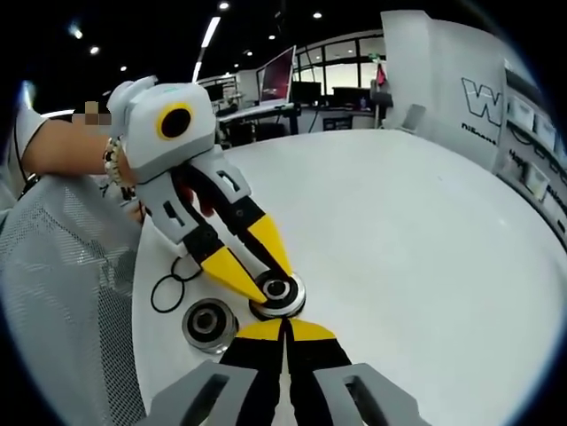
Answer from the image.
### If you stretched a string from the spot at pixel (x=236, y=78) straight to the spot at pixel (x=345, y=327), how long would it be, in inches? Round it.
225 inches

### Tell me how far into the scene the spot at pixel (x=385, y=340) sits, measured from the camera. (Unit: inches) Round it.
4 inches

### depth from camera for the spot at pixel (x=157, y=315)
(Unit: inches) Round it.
5 inches

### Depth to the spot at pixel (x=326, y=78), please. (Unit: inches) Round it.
112 inches

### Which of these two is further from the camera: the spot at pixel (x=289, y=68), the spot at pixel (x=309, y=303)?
the spot at pixel (x=289, y=68)

